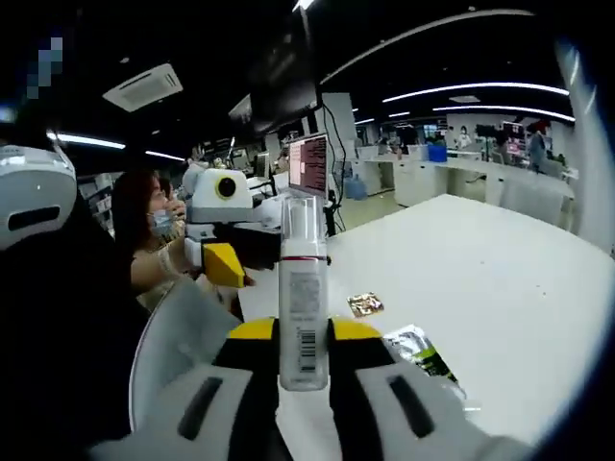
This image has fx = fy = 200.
Camera distance of the gold packet located at <365, 304>?
roughly 391 millimetres
Can you tell if the pump bottle located at <304, 293> is closer to the camera than the green sachet located at <418, 351>? Reply YES or NO.
YES
Could you estimate how far the spot at <476, 261> is from the camera?
roughly 395 millimetres
What is the Euclidean distance between the green sachet located at <418, 351> and the spot at <476, 261>?
roughly 334 millimetres
Which is the more distant of the spot at <350, 126> and the spot at <411, 178>?
the spot at <350, 126>
Is the spot at <313, 400> more than 460 millimetres from where the picture was taken? Reply YES or NO.
NO
From where this photo was taken, how far away is the spot at <297, 144>?
roughly 795 millimetres
